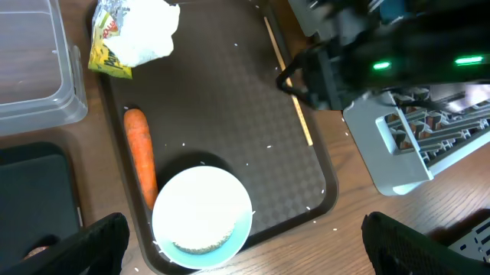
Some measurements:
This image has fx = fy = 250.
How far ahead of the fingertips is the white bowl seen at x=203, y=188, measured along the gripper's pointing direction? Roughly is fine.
Looks like 19 centimetres.

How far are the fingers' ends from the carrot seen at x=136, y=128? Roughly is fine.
Roughly 27 centimetres.

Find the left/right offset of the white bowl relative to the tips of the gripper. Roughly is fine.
6 centimetres to the left, approximately.

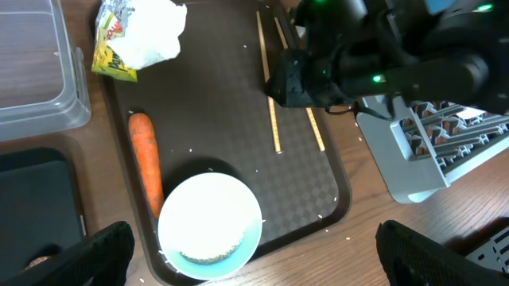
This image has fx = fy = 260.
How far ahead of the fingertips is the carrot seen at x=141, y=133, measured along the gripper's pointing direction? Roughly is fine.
Looks like 22 centimetres.

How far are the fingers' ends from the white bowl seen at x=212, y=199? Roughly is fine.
Roughly 24 centimetres.

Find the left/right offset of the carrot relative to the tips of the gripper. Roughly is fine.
14 centimetres to the left, approximately.

